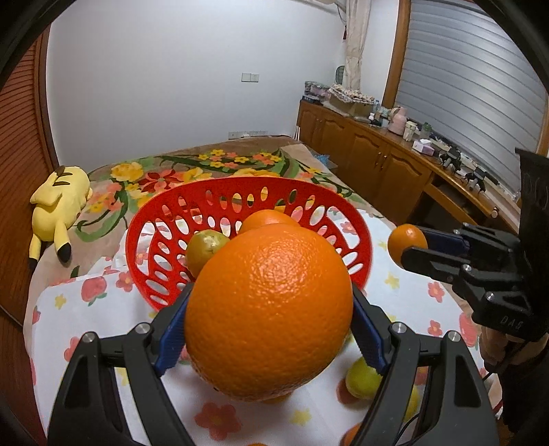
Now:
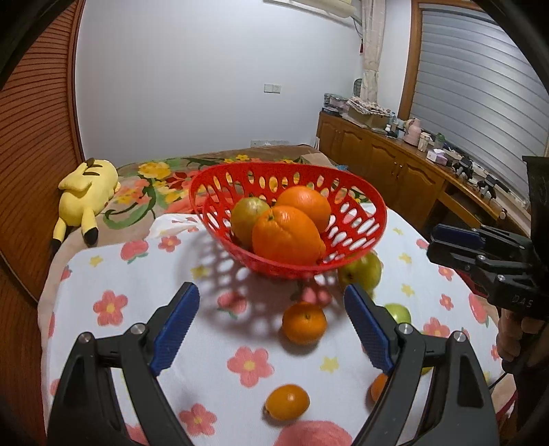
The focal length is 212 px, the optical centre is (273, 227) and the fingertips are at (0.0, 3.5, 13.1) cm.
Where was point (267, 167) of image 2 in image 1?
[229, 184]
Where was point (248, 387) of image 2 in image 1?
[217, 441]
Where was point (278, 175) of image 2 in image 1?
[243, 191]
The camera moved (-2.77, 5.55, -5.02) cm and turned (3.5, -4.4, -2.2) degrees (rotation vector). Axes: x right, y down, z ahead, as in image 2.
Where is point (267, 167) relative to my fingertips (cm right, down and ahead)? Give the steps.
Same point in image 1: (229, 184)
Lens distortion: small
With the camera's turn undone = (229, 184) rotated by (-3.5, 4.4, 2.2) degrees = (248, 196)
Parallax in y = 196 − 167 = 29 px
Pixels from centre = 196 − 227 = -31 px
Depth = (focal length × move down − pixels from centre × move ahead) / parallax = (212 × 5.55 − (-31) × (-5.02)) / 29 = (1176.6 − 155.62) / 29 = 1020.98 / 29 = 35.2 cm
Right of the camera ≈ -1.0 cm
Down from the camera ≈ -10.2 cm
Offset = (right, down, depth) − fingertips = (-1.0, -10.2, 35.2) − (0.0, 3.5, 13.1) = (-1.0, -13.7, 22.1) cm
Between the fingers? no
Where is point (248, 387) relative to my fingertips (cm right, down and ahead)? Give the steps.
Same point in image 1: (217, 441)
Lens distortion: too large to triangulate
Depth by eye ≈ 15.7 cm
Right of the camera ≈ -2.4 cm
Down from the camera ≈ 15.1 cm
Offset = (right, down, depth) − fingertips = (-2.4, 15.1, 15.7) − (0.0, 3.5, 13.1) = (-2.4, 11.6, 2.6) cm
Between the fingers? no
